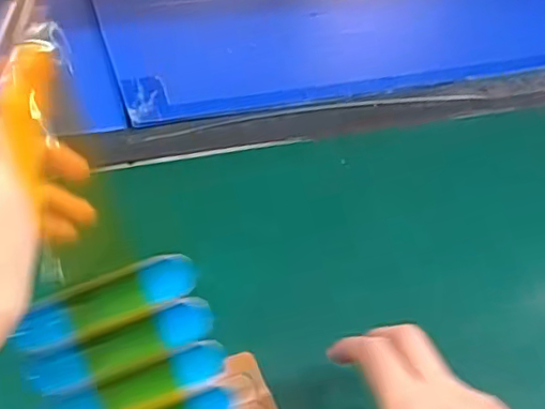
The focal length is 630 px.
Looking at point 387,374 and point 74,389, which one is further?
point 387,374

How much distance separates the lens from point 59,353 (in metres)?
0.211

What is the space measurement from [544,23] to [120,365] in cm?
60.3

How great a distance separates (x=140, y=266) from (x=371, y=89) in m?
0.388

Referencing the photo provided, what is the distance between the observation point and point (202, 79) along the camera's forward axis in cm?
53.0

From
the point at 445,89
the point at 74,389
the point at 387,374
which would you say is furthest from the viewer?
the point at 445,89

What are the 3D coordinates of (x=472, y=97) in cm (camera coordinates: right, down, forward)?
(16.9, -9.4, 56.2)

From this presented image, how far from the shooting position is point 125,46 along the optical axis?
55.3 centimetres

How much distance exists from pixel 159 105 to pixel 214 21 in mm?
161

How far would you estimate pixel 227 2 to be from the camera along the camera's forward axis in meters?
0.648

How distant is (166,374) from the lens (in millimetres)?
220

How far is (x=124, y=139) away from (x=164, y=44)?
0.135 m

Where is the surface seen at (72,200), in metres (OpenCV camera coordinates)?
(-0.086, -0.001, 0.261)

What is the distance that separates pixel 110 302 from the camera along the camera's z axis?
0.211 metres

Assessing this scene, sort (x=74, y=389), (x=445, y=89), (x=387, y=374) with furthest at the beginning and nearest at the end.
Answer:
(x=445, y=89)
(x=387, y=374)
(x=74, y=389)

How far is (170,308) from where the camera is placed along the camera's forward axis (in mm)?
216

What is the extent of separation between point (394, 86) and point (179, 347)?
15.81 inches

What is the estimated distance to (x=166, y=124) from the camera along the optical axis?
487 mm

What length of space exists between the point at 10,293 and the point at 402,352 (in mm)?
192

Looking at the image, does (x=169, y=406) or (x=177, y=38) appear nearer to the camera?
(x=169, y=406)

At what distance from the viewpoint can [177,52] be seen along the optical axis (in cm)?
55.5

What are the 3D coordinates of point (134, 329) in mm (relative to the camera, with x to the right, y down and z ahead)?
(-47, 41, 216)

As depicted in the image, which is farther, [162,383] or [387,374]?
[387,374]
